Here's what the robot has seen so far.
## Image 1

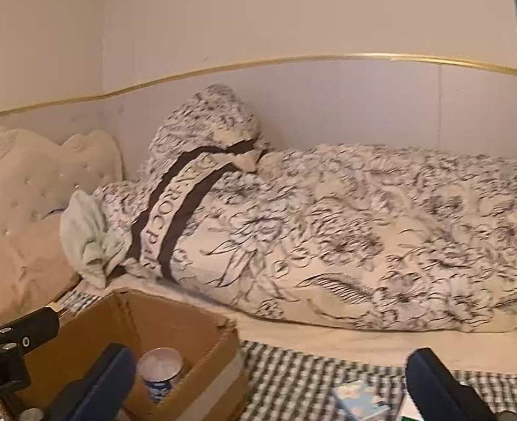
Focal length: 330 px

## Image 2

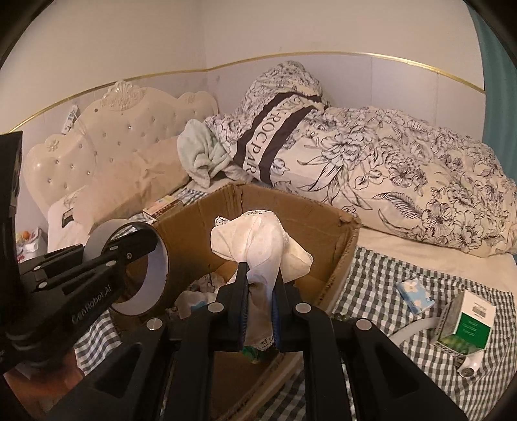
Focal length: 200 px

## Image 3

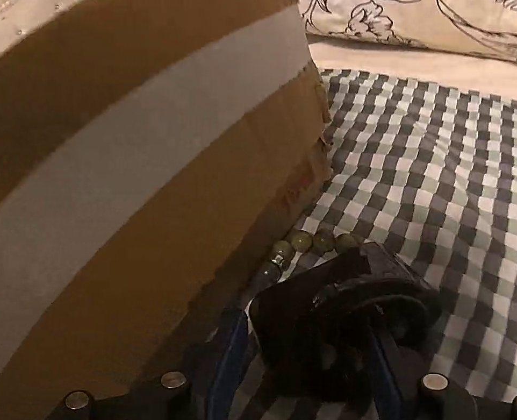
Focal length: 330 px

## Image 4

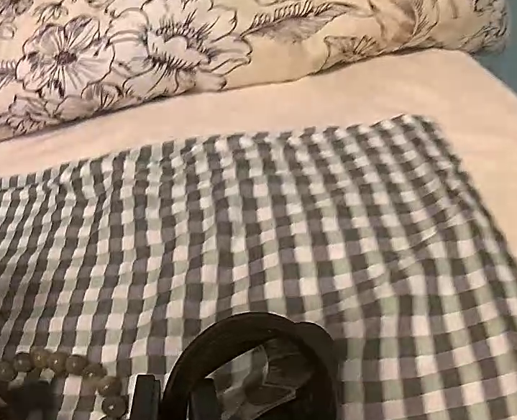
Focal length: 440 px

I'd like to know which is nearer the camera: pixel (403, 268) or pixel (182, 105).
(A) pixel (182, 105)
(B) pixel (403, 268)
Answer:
B
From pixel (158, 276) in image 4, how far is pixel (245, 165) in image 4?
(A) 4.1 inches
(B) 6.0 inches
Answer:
A
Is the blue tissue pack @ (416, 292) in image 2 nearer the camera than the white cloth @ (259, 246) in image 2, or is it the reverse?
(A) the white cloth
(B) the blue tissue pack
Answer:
A
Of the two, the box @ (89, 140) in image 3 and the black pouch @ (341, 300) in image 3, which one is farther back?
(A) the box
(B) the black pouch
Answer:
B
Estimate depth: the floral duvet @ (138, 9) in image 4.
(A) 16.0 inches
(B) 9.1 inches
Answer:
A
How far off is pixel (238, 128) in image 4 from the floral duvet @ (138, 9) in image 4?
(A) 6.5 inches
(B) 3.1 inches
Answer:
A
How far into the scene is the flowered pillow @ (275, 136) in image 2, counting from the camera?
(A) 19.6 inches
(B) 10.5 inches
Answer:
A
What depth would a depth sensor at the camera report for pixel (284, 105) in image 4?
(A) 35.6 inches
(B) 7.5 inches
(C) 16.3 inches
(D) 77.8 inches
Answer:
C
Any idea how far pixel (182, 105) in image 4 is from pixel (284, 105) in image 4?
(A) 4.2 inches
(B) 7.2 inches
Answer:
A
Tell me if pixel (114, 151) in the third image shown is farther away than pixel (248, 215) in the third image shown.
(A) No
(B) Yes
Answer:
A
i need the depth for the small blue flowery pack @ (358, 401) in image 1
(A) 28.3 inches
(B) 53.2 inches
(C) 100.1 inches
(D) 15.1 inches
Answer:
D
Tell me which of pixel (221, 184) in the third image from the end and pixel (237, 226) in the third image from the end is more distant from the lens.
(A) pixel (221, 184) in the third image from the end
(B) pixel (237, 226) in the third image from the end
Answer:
A
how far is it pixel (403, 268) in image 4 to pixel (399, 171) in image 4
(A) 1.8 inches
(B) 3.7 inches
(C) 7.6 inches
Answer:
B
